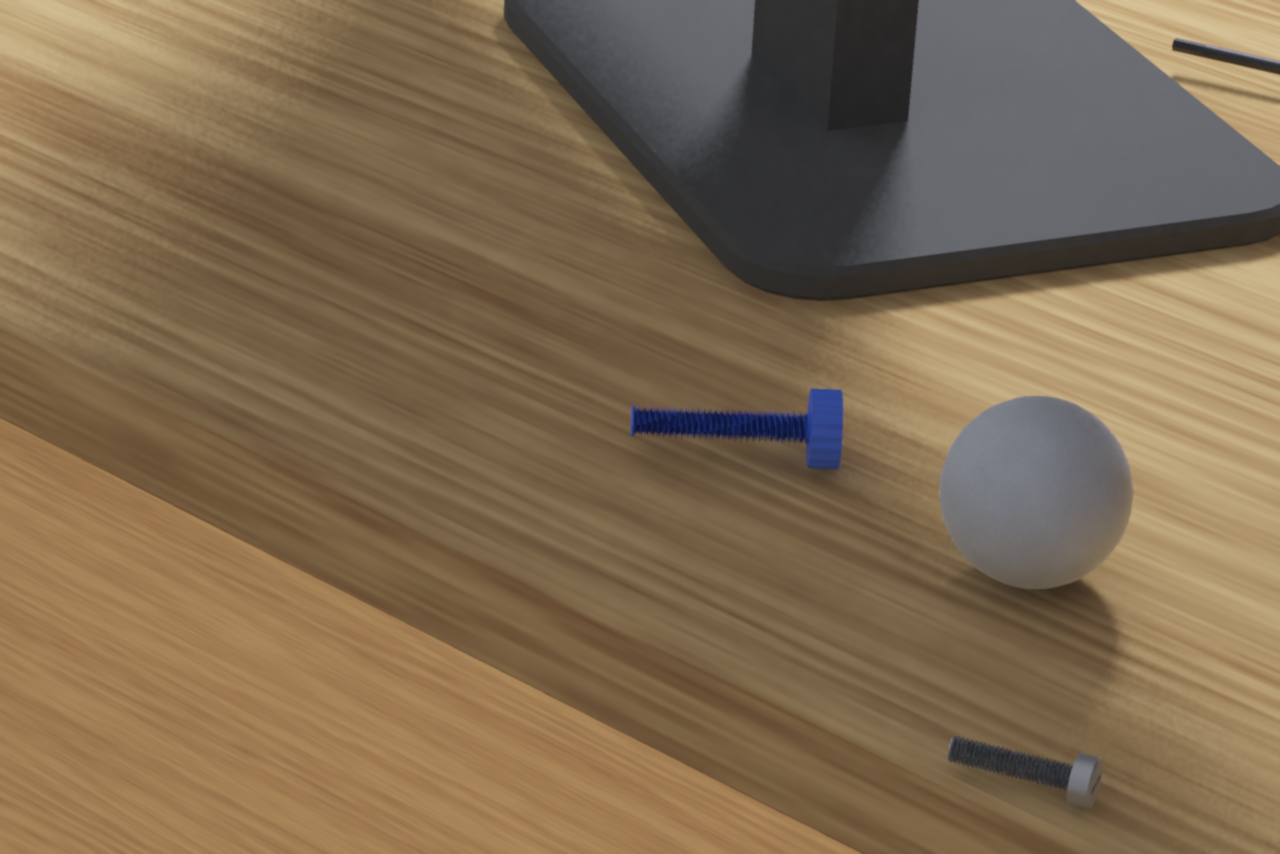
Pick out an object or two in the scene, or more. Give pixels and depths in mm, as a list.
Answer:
- bolt (808, 427): 929 mm

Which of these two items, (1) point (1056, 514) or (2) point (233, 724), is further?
(2) point (233, 724)

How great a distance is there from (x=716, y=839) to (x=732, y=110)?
3.392ft

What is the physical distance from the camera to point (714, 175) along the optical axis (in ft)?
3.469

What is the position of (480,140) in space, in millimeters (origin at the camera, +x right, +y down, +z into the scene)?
(-45, -81, 1094)

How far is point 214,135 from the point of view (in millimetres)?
1089

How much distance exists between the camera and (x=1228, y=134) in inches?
43.25

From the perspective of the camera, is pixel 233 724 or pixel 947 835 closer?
pixel 947 835

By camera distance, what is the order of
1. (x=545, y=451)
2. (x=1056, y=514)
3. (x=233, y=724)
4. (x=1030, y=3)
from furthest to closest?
(x=233, y=724)
(x=1030, y=3)
(x=545, y=451)
(x=1056, y=514)

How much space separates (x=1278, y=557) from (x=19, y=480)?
5.159ft

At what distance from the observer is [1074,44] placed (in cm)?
115.2

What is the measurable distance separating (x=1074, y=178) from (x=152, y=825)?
3.632 feet

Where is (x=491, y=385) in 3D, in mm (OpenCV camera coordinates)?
(-37, -10, 965)

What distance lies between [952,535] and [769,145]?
0.224m

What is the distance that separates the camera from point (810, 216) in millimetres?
1037

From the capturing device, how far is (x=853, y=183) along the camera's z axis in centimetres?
105.7

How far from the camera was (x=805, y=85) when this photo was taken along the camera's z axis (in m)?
1.097

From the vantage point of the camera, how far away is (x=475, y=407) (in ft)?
3.131
